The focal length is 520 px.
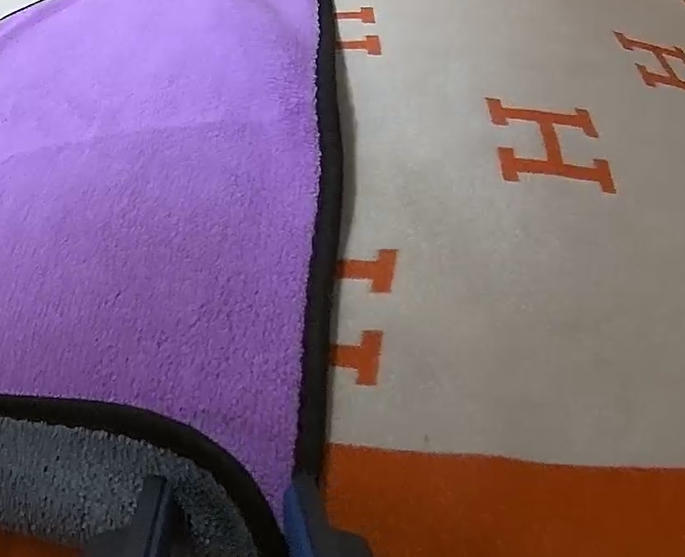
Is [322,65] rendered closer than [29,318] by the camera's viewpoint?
No

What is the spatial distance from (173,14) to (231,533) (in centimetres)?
25.9

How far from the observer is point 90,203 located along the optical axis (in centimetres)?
18.4

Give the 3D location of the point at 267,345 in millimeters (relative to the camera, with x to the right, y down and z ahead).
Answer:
(-22, 20, 149)

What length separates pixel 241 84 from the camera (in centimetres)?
20.8

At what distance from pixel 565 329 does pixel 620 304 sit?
2.4cm

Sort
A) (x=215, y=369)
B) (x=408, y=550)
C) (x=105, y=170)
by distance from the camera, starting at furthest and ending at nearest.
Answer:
(x=105, y=170) > (x=215, y=369) > (x=408, y=550)

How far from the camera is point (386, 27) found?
231 millimetres

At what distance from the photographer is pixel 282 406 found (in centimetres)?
14.0

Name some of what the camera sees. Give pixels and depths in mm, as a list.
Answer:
- towel [101,198]: 185 mm

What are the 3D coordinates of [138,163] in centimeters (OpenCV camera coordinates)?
(-7.9, -4.9, 19.2)

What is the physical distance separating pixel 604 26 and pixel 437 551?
10.41 inches

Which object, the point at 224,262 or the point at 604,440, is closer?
the point at 604,440

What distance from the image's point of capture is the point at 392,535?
123mm

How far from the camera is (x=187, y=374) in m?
0.146

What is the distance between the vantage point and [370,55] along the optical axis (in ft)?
0.720

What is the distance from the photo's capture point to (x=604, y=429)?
0.133 m

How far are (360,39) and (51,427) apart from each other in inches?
8.20
